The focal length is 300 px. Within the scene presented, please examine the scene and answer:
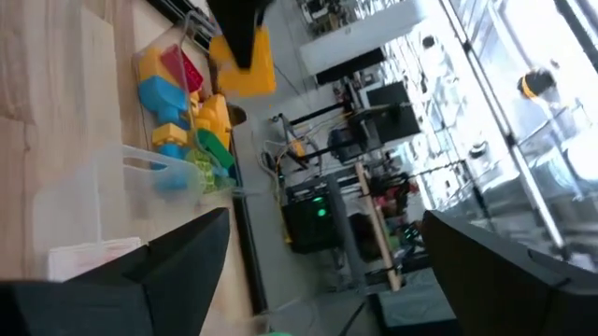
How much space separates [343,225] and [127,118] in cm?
277.4

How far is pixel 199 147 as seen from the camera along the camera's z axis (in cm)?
41.3

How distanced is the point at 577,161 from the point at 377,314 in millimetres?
3928

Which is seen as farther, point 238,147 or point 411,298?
point 411,298

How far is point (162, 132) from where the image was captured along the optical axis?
409mm

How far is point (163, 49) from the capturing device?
419 mm

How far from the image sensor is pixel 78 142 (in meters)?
0.313

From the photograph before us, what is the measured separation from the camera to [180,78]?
1.402 ft

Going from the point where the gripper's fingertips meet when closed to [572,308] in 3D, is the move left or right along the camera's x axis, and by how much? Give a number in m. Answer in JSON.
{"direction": "right", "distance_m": 0.039}

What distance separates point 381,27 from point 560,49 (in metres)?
2.237

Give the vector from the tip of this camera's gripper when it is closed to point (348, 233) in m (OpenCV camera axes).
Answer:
(0.490, 0.627, 2.932)

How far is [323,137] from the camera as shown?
12.784ft

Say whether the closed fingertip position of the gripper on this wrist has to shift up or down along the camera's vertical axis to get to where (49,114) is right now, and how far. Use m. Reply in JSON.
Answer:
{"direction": "up", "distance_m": 0.072}

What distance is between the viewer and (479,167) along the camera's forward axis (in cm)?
415.0

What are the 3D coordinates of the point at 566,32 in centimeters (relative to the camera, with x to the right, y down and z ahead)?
(243.4, -124.8, 274.4)

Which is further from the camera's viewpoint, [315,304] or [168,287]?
[315,304]

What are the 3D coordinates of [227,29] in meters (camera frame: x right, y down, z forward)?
(-0.064, -0.126, 0.271)

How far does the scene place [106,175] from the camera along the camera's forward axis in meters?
0.332

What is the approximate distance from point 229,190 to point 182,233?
352 mm

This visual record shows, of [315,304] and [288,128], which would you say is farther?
[288,128]

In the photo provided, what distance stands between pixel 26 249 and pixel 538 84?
13.722ft

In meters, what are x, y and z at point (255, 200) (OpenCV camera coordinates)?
(-0.378, 0.269, 2.656)

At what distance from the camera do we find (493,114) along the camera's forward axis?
3.896 m

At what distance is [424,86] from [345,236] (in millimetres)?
2820

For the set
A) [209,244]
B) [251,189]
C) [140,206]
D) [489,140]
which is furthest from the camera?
[489,140]

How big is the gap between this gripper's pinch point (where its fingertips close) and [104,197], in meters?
0.303

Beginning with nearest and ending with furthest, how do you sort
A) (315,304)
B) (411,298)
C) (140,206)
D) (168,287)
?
1. (168,287)
2. (140,206)
3. (315,304)
4. (411,298)
